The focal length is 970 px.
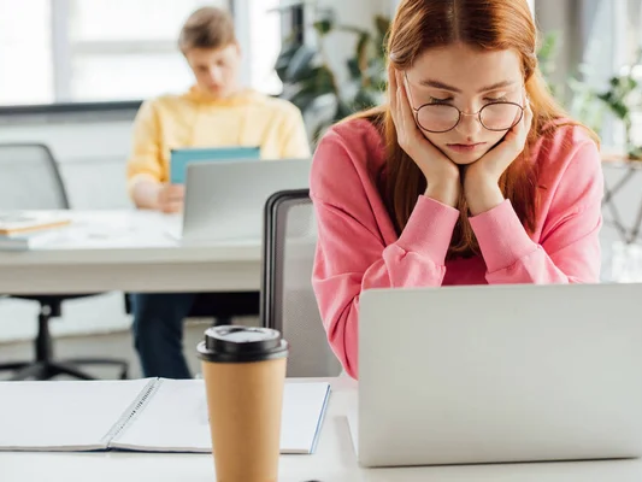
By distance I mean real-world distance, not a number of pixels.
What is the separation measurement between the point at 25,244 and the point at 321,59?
2.42 m

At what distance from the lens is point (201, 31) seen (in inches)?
112

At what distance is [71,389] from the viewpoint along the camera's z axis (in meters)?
1.12

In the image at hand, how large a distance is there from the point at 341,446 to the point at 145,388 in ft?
0.92

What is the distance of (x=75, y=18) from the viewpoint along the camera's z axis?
13.5 ft

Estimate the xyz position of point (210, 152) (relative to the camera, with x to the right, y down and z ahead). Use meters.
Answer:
(-0.26, -0.21, 2.29)

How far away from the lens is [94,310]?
417 centimetres

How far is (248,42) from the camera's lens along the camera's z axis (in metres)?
4.38

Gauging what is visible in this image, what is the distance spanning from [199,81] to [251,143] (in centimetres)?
25

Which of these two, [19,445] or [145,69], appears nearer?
[19,445]

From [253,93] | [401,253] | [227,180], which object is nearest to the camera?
[401,253]

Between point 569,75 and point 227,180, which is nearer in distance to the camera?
point 227,180

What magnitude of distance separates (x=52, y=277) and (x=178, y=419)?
128cm

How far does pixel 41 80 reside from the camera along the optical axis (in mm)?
4106

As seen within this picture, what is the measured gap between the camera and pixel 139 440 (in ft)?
3.13

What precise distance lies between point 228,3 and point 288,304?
10.0ft

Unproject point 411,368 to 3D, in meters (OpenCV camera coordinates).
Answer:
(0.08, 0.11, 0.83)

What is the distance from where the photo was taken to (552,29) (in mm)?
3680

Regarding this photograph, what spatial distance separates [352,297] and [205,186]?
0.83 meters

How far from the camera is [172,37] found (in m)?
4.25

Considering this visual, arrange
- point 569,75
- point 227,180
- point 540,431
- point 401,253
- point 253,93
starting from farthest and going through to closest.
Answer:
point 569,75 → point 253,93 → point 227,180 → point 401,253 → point 540,431

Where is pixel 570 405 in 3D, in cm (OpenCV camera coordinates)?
(22, 15, 86)

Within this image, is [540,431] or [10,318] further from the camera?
[10,318]
